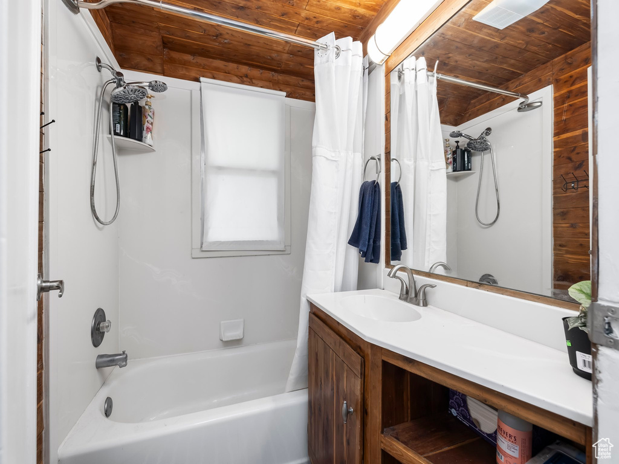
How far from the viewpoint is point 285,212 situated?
205cm

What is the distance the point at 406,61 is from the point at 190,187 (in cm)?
150

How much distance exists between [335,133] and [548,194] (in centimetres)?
96

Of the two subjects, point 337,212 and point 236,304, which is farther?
point 236,304

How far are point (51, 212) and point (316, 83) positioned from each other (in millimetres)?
1333

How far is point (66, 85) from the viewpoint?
1067 mm

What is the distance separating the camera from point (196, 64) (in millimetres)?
1869

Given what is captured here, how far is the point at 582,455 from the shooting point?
631mm

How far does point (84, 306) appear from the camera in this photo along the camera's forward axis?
1220 mm

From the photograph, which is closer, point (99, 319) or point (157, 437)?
point (157, 437)

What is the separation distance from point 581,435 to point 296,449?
46.0 inches

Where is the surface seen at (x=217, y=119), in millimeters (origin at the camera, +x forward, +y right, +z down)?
(1861, -639, -782)

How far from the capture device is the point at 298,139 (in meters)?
2.09

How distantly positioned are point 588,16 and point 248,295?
2.04 metres

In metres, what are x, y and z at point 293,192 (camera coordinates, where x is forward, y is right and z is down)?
(2.08, -0.12, -0.31)

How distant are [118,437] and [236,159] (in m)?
1.59

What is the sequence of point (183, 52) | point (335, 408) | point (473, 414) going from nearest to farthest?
point (473, 414), point (335, 408), point (183, 52)

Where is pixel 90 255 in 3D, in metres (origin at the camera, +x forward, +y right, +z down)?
(1.29, -1.06, 0.12)

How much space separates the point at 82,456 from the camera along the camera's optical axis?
987 mm

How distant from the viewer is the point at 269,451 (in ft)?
4.01

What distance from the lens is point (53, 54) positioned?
0.96 metres

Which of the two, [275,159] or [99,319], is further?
[275,159]

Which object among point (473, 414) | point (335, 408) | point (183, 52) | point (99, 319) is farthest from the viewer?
point (183, 52)
